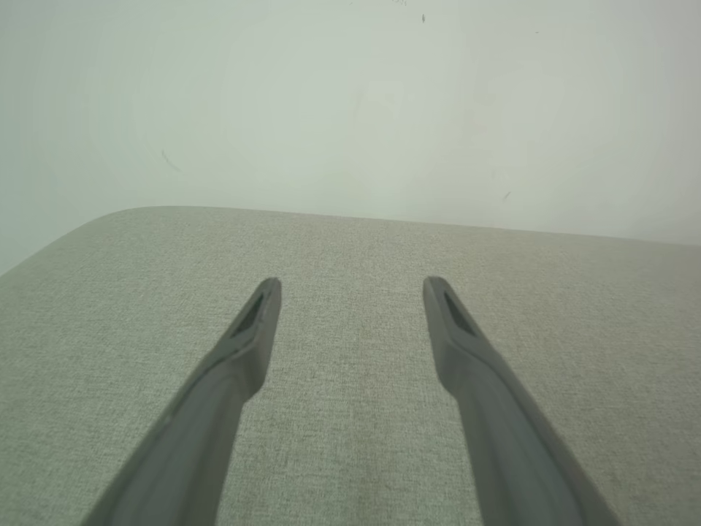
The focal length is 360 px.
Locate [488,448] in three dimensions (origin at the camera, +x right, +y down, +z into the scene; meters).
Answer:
(0.026, 0.035, 0.065)

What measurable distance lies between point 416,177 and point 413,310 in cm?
38.7

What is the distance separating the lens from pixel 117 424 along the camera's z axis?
196mm

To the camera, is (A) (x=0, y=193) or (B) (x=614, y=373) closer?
(B) (x=614, y=373)

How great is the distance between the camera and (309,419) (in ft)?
0.670

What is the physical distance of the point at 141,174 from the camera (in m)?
0.631

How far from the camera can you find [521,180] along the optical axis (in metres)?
0.618

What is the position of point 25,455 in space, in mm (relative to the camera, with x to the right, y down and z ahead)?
(-176, 104, 177)

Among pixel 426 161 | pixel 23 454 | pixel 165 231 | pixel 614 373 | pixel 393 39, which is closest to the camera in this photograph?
pixel 23 454

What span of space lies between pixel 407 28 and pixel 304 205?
0.317 metres

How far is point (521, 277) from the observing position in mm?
346

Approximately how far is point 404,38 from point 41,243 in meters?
0.782

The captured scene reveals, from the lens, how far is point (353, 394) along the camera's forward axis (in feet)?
0.717

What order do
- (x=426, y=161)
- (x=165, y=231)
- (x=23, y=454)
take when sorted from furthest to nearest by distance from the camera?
1. (x=426, y=161)
2. (x=165, y=231)
3. (x=23, y=454)

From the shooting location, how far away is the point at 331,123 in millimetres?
586

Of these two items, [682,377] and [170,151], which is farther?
[170,151]

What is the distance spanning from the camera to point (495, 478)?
0.061 metres

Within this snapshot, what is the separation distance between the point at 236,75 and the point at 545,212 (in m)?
0.574

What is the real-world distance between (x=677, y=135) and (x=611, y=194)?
130 millimetres

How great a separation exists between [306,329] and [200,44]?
0.505 metres

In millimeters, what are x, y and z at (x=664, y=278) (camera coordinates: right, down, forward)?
(341, 17, 373)

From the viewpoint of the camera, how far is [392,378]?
0.759ft

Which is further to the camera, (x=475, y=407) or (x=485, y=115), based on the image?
(x=485, y=115)
